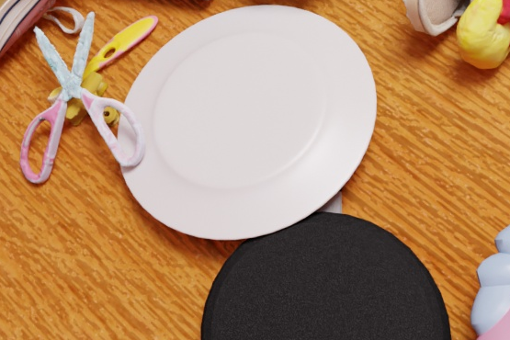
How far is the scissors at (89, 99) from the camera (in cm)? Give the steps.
Opposite edges: (40, 28), (40, 184)
True size parallel to the image plane ≈ 14.5 cm
Size in pixels = 184 - 28 = 156 px
Focal length ≈ 840 px
Depth = focal length × true size / size in pixels = 840 × 14.5 / 156 = 78.1 cm
